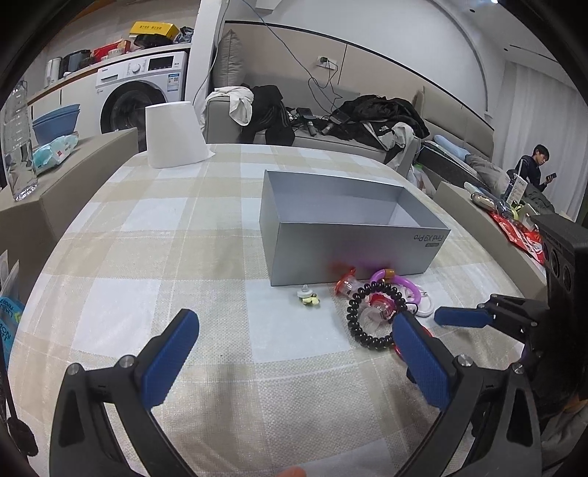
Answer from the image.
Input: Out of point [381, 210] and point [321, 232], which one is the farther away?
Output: Point [381, 210].
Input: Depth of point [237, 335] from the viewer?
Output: Approximately 5.8 in.
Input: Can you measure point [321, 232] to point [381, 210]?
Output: Approximately 6.4 in.
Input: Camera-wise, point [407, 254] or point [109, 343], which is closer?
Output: Point [109, 343].
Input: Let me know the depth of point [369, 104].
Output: Approximately 48.9 in.
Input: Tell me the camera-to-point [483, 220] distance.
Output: Approximately 13.4 in.
